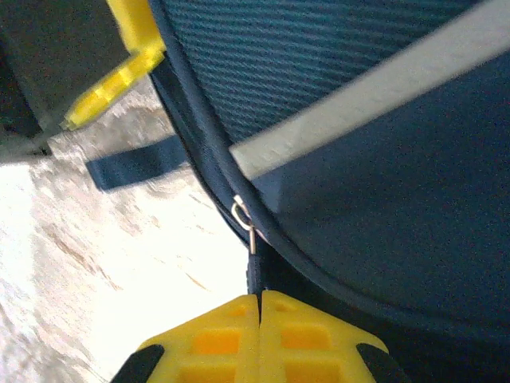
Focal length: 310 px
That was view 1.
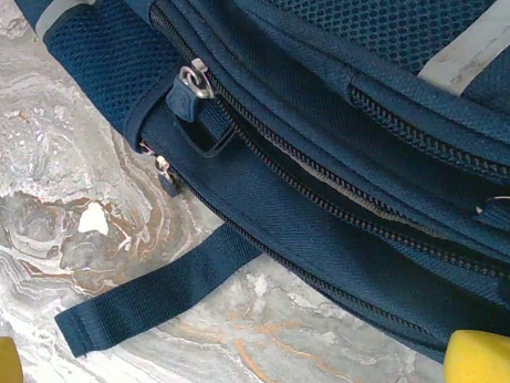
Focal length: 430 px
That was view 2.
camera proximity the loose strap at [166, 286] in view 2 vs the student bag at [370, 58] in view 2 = the student bag
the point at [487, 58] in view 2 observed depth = 86 millimetres
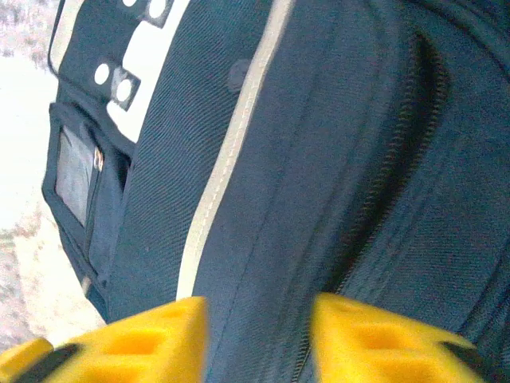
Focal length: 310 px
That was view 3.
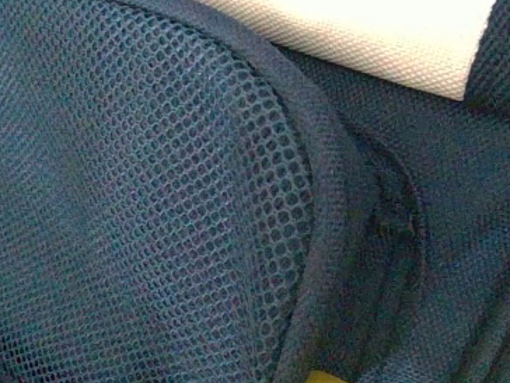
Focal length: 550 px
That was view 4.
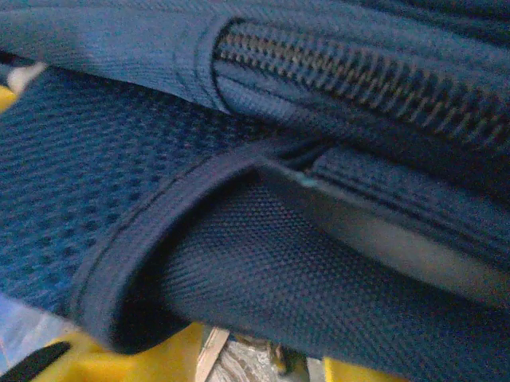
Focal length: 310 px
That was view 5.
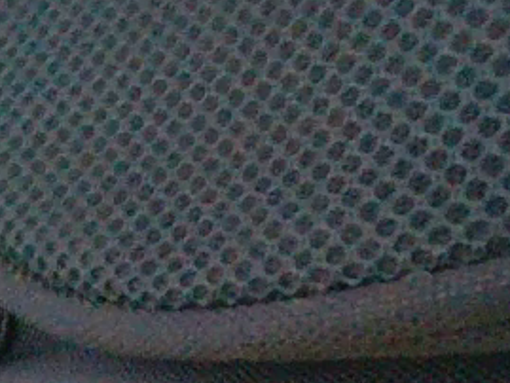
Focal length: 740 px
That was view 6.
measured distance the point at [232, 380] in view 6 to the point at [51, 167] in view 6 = 34 millimetres
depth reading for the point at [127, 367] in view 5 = 59 millimetres
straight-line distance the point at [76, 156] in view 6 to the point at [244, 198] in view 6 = 23 millimetres
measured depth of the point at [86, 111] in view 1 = 121 millimetres
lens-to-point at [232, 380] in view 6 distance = 85 millimetres
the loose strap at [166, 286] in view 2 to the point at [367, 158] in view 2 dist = 130 millimetres
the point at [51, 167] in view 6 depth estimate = 91 millimetres
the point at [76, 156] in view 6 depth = 90 millimetres
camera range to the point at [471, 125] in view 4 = 100 millimetres
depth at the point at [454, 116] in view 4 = 101 millimetres
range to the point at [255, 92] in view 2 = 121 millimetres
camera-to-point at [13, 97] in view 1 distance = 93 millimetres
